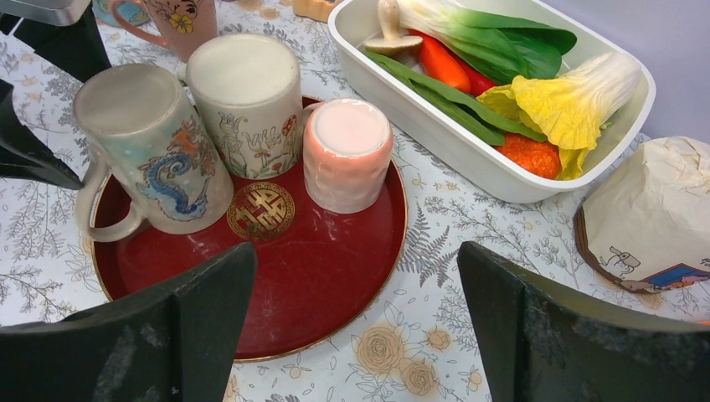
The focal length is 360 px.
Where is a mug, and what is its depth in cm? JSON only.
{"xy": [151, 146], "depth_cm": 25.9}
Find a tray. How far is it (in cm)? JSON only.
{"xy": [329, 253], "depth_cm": 36.4}
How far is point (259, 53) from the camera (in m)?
0.339
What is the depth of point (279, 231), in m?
0.370
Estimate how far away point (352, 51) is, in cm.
40.2
